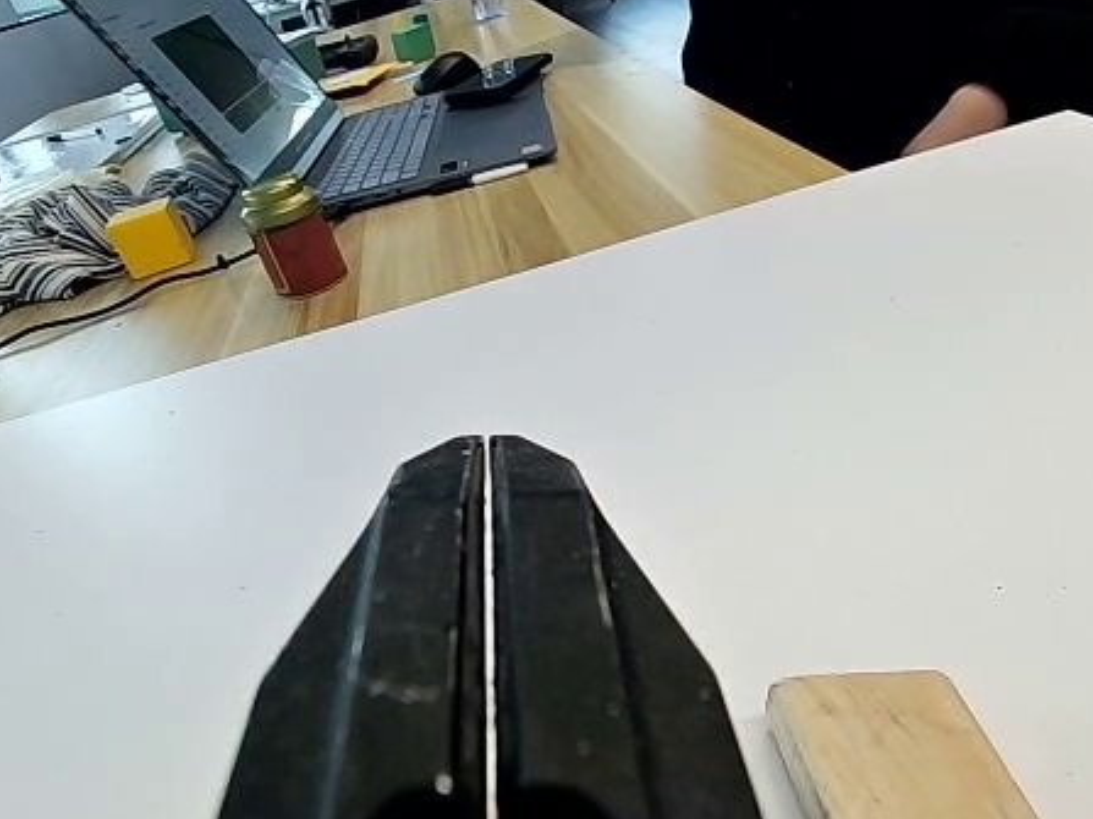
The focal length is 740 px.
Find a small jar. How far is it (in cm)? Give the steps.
Pixel: (282, 213)
Endpoints: (270, 182), (315, 293)
Apparent size = √((315 - 270)² + (293 - 182)²) = 120 px
Actual size ≈ 7.6 cm
Distance from the camera = focal length · actual size / apparent size = 740 · 7.6 / 120 = 46.9 cm
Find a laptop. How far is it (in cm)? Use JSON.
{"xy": [162, 8], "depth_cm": 67.4}
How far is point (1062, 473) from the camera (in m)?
0.22
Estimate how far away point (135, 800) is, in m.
0.20
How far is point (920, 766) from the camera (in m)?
0.15
